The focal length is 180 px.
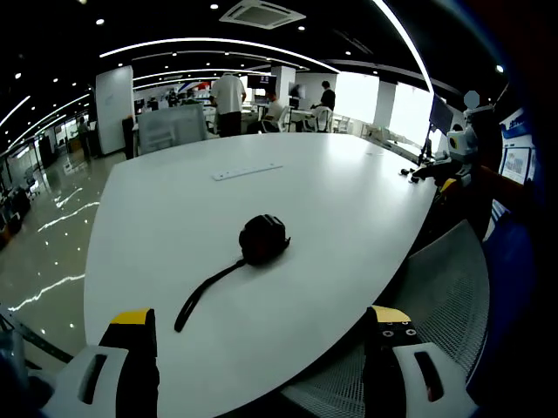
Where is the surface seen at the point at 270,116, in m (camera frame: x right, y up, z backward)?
(0.035, 2.268, -3.600)

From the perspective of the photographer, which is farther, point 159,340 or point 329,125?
point 329,125

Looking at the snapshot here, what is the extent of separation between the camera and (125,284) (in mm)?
264

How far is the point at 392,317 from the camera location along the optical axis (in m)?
0.080

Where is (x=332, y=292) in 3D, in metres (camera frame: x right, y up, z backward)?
(0.114, -0.129, -0.302)

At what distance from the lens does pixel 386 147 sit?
2.643 meters

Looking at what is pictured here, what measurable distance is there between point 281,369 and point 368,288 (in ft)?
0.723

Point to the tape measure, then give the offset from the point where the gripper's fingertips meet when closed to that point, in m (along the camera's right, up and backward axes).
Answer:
(264, 237), offset (-0.011, 0.029, -0.200)

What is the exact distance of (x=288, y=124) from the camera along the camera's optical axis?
13.498 ft

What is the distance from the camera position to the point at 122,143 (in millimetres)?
3541

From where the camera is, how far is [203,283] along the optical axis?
0.294 metres

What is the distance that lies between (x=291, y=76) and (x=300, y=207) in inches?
256.93

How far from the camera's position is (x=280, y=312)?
26.9 centimetres

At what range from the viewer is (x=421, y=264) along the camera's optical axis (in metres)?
0.317

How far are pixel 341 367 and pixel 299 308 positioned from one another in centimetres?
12.3

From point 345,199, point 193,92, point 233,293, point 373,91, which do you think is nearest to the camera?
point 233,293

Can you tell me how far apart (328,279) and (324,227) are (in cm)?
15.6

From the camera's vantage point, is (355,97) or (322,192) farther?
(355,97)
